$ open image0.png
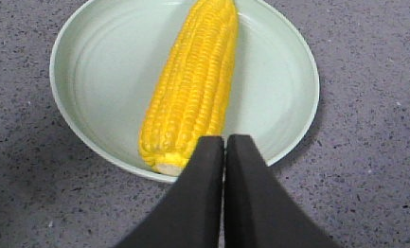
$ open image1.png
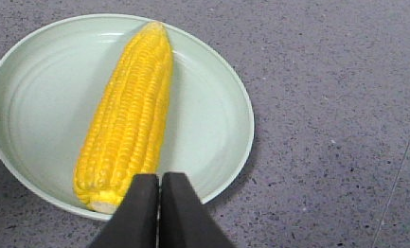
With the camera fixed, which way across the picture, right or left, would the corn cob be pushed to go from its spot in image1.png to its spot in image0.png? Right
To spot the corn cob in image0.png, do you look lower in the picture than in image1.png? No
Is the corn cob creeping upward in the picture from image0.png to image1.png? No
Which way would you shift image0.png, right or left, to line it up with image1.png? Left
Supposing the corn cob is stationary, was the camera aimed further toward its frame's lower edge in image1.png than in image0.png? No
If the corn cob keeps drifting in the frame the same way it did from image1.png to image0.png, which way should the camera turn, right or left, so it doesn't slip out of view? Right
